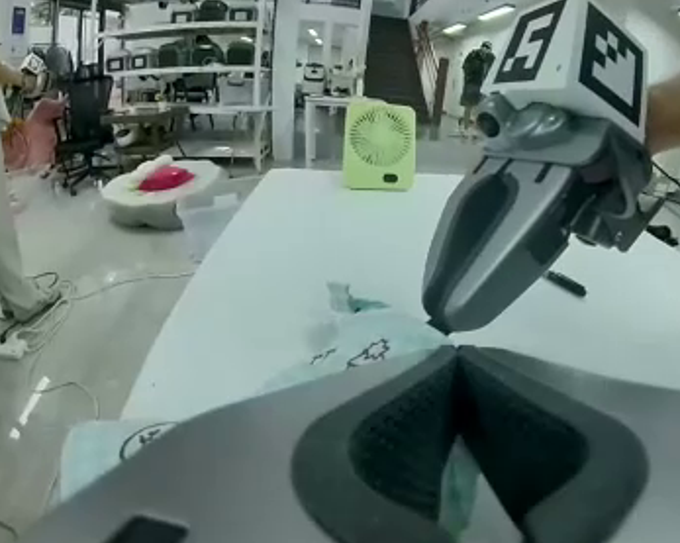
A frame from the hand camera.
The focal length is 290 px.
Point (622,148) further away than point (183,195)?
a: Yes
b: No
=> b: No
Compute the depth of point (465,220) in camera coordinates.
a: 0.17 meters
b: 0.10 meters
c: 0.28 meters
d: 0.06 meters
=> a: 0.17 meters
Quick one: depth of point (210,238)?
a: 0.54 meters
b: 0.96 meters
c: 1.69 meters
d: 2.99 meters
=> c: 1.69 meters
Compare point (273,114) with point (285,247): which one is closer to the camera?
a: point (273,114)
b: point (285,247)
=> b: point (285,247)
Depth reading at point (218,100)?
a: 2.88 meters
b: 14.82 meters
c: 8.59 meters
d: 4.98 meters
=> a: 2.88 meters
How much distance lies between point (465,220) and point (183,195), point to point?
a: 0.99 meters
b: 2.03 meters
=> b: 2.03 meters
